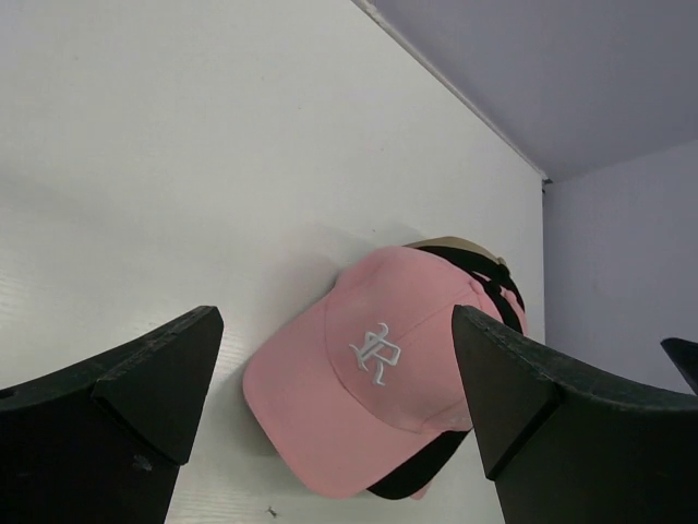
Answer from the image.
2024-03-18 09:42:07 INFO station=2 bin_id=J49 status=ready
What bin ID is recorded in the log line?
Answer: The bin ID recorded is J49.
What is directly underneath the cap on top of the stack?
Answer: A black cap
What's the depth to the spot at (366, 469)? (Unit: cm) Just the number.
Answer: 35.8
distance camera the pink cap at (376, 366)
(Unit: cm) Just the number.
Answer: 35.6
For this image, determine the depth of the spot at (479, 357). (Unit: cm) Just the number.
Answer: 12.2
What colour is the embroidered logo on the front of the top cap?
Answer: The embroidered logo is white.
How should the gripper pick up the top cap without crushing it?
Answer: Pinch it gently by the brim and lift slowly so the caps beneath it stay in place.
